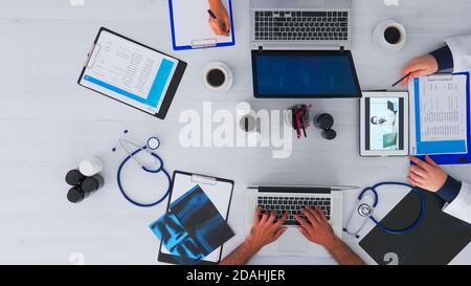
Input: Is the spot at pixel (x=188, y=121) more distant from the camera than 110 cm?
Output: Yes
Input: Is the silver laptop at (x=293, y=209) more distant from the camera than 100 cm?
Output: Yes
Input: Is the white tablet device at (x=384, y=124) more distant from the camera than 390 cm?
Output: No
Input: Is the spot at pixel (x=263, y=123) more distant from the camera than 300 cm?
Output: No
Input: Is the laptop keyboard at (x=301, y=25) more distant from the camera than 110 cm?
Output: Yes
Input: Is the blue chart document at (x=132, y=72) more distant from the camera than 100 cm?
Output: Yes
